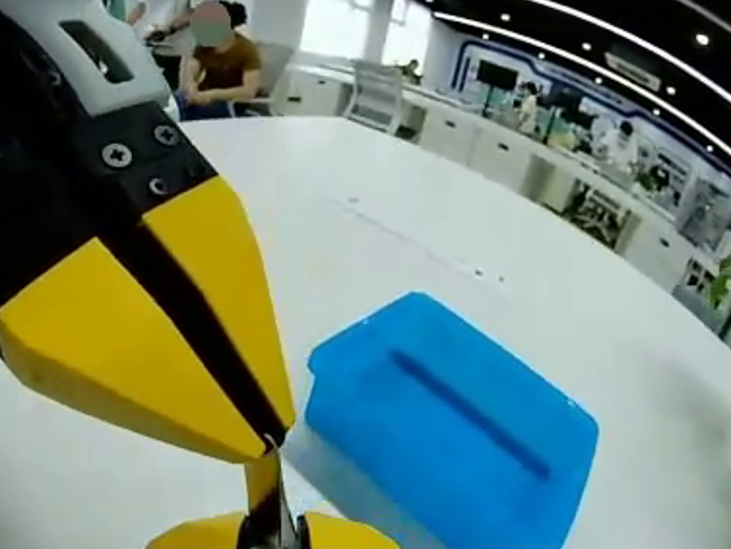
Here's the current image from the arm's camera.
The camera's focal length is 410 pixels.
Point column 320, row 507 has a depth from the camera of 19 centimeters.
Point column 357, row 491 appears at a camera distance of 21 centimeters.
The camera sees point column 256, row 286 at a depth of 7 centimeters.
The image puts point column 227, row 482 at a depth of 19 centimeters.
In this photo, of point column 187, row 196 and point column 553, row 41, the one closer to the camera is point column 187, row 196.
